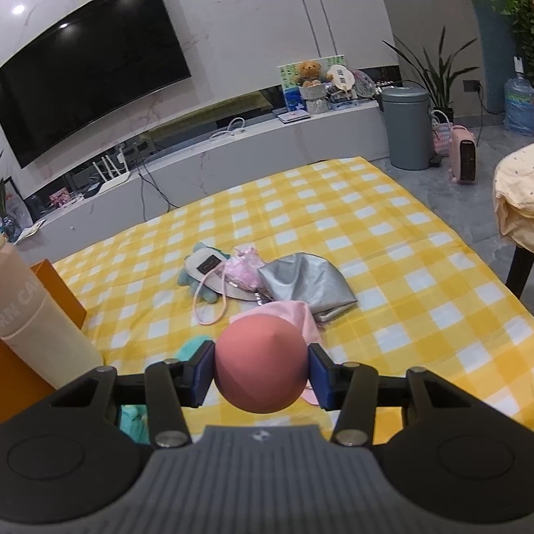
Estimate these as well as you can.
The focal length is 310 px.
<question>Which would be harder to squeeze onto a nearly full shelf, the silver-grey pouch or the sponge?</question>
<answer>The silver-grey pouch</answer>
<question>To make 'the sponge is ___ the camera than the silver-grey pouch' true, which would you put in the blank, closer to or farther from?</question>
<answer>Closer to</answer>
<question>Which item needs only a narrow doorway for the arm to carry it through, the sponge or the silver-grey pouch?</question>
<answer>The sponge</answer>
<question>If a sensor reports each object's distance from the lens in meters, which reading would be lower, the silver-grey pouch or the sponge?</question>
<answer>The sponge</answer>
